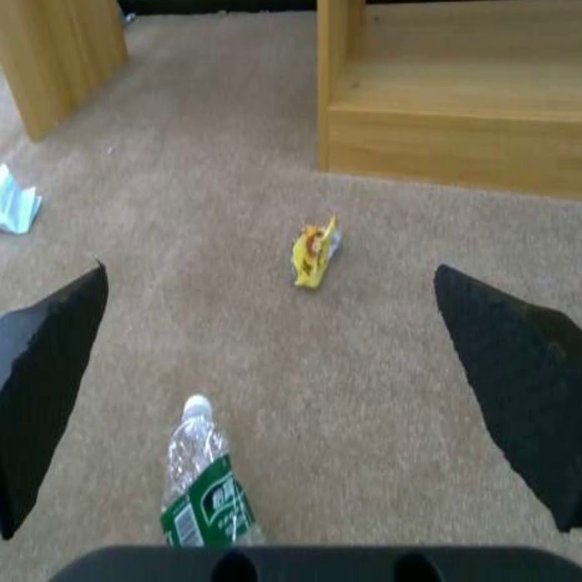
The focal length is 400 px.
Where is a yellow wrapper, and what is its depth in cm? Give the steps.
Position in the image: (313, 254)
Edge pixels: (296, 285), (325, 224)
Size in pixels = sqrt((325 - 296)^2 + (285 - 224)^2) = 68 px
Physical size: about 8.9 cm
Depth = focal length * physical size / size in pixels = 400 * 8.9 / 68 = 52.4 cm
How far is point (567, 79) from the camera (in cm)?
57.7
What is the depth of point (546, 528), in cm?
34.1
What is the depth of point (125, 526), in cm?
39.9
